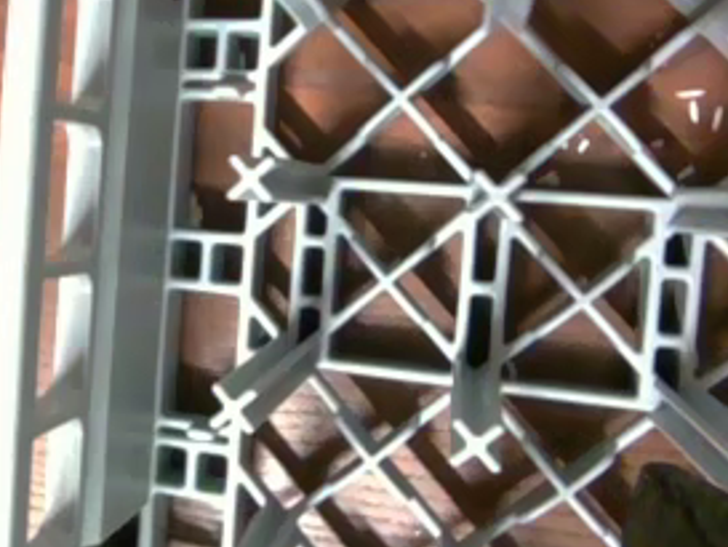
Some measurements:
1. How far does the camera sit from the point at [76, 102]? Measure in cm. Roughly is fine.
21 centimeters
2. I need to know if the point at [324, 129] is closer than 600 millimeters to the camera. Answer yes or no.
yes
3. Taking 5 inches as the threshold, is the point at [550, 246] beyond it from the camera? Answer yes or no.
yes
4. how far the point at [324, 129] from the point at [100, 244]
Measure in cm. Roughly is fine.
8 centimeters
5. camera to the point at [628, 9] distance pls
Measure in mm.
263 millimeters
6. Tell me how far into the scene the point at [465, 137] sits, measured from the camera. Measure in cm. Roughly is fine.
27 centimeters
